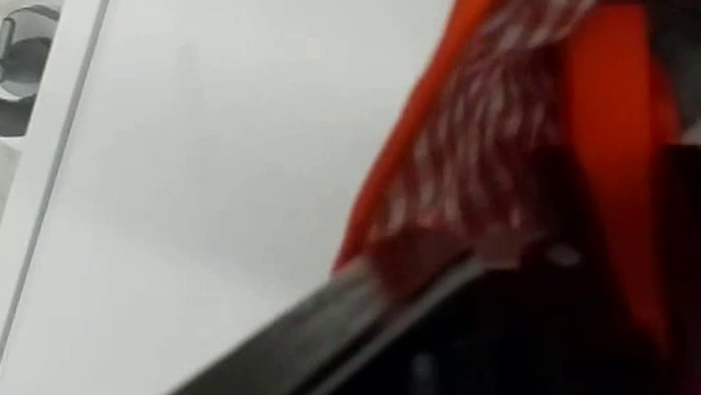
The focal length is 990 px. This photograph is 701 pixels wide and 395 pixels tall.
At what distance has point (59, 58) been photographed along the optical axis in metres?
0.25

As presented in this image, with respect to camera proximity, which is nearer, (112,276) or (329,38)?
(329,38)

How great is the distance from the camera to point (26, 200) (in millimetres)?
259

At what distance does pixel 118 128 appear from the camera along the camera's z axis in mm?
250

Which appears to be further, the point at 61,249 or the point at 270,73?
the point at 61,249

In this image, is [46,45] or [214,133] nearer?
[214,133]

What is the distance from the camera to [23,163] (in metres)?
0.26

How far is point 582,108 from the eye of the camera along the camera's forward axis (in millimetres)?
164

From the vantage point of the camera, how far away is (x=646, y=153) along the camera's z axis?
0.16 meters

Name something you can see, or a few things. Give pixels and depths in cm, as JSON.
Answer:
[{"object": "orange-red block", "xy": [611, 88], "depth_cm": 16.4}]

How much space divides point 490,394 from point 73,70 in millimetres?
161

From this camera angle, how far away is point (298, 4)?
23.2 centimetres

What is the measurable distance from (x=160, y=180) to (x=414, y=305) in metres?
0.15

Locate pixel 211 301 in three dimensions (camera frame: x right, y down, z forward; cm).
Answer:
(-3.4, 2.6, 25.5)

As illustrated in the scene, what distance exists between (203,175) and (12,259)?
57mm

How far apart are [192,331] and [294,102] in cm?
6.5

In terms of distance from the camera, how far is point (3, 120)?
51.7 cm

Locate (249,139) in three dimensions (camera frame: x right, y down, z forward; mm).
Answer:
(-24, -14, 242)
